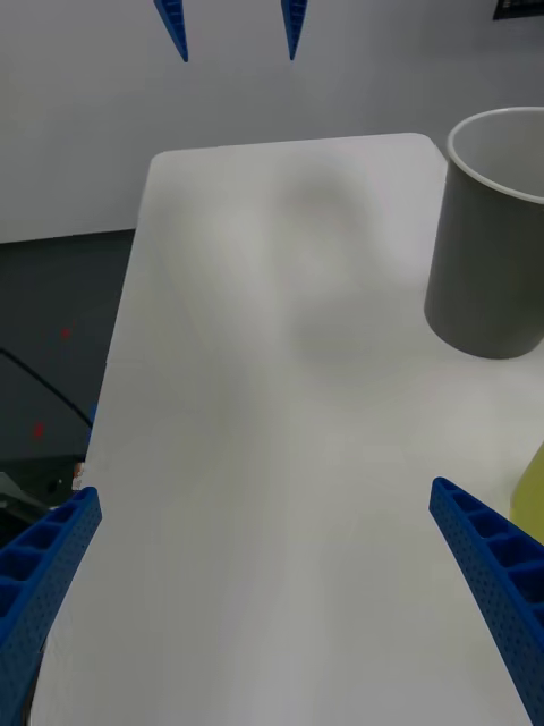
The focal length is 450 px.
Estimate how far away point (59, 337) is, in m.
1.630
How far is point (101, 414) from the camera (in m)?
0.528
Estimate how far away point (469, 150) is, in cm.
50.6
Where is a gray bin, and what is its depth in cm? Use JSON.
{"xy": [489, 260], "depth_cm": 45.1}
